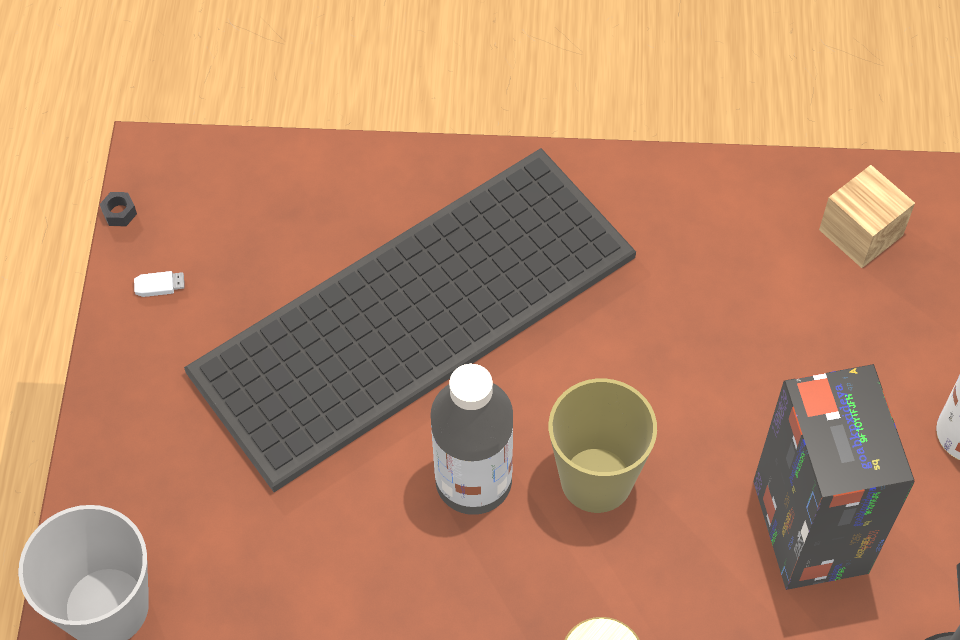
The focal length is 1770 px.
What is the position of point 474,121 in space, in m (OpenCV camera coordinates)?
(-0.007, -0.257, 2.290)

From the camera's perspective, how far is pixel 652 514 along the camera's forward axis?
135.9cm

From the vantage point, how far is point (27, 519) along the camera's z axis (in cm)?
202.0

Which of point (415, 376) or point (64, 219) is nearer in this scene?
point (415, 376)

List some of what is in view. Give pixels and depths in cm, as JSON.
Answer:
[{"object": "plug", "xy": [158, 283], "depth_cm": 145.6}, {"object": "cup", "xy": [87, 573], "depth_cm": 133.3}]

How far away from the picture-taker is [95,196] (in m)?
2.24

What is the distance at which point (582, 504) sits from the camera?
1.35 metres

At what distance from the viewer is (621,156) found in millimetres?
1524

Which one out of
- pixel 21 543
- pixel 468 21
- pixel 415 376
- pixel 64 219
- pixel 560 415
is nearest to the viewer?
pixel 560 415

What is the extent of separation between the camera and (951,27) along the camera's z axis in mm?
2359

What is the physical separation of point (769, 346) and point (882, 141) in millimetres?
919

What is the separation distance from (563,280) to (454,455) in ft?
0.76

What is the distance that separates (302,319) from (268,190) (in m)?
0.14

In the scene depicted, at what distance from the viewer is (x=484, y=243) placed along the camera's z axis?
57.53 inches

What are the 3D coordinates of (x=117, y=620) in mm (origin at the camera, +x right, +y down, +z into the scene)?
(-257, 213, 1252)

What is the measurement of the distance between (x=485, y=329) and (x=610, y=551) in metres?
0.21

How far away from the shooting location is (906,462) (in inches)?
46.93

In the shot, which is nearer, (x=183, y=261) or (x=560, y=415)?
(x=560, y=415)
